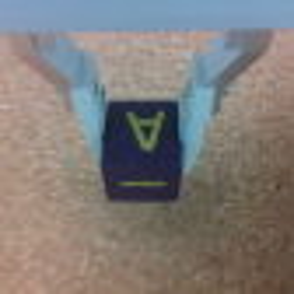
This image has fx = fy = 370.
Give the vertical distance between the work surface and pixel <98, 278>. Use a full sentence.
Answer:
Measured up from the work surface, pixel <98, 278> is at 0.000 m.
